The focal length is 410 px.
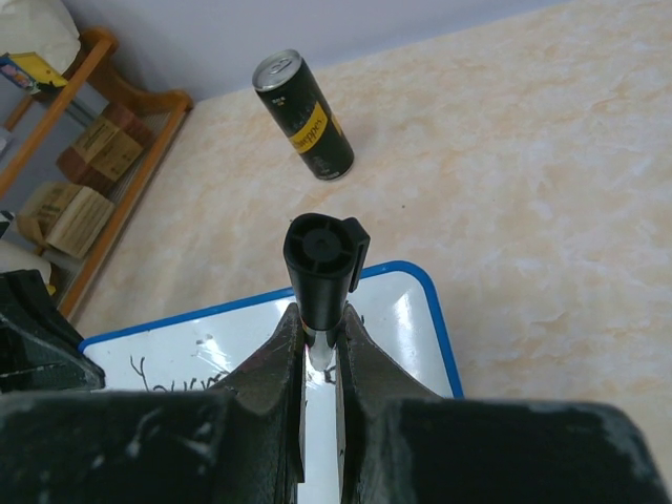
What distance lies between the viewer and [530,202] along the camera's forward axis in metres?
0.38

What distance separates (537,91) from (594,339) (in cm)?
27.3

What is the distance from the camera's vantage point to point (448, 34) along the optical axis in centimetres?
54.5

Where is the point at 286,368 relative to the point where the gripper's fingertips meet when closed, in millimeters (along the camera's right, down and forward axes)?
(-7, 5, -58)

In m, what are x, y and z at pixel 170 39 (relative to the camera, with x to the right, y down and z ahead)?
(-0.264, -0.345, 0.649)

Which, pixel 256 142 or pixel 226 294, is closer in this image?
pixel 226 294

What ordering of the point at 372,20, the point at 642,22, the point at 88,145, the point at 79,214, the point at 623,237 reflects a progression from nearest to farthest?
1. the point at 623,237
2. the point at 642,22
3. the point at 372,20
4. the point at 79,214
5. the point at 88,145

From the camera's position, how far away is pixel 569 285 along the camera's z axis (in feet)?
1.08

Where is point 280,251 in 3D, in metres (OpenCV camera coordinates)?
(-0.064, -0.005, 0.481)

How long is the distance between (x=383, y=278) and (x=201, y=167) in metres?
0.49

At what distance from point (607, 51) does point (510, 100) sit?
10.3cm

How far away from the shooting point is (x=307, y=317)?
10.1 centimetres

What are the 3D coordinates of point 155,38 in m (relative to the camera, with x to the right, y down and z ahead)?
(-0.289, -0.349, 0.655)

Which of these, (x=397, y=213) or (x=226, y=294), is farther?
(x=226, y=294)

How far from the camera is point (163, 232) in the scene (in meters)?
0.60

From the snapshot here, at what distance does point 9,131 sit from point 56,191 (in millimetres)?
102

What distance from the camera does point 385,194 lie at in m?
0.46

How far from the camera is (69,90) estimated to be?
59.7cm

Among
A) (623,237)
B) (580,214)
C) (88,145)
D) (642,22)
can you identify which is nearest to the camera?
(623,237)

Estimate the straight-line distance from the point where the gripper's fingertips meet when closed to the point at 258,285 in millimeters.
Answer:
333

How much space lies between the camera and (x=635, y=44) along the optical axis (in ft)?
1.35

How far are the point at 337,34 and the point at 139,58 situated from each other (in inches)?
14.07

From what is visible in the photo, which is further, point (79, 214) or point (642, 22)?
point (79, 214)

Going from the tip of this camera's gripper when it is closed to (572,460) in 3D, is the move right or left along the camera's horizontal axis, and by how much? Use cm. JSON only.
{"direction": "right", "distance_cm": 2.2}

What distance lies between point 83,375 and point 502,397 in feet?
1.08

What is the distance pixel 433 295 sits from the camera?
0.23 meters

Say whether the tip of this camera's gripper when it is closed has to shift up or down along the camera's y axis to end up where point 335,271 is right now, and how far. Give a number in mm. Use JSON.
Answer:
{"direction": "up", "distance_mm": 17}
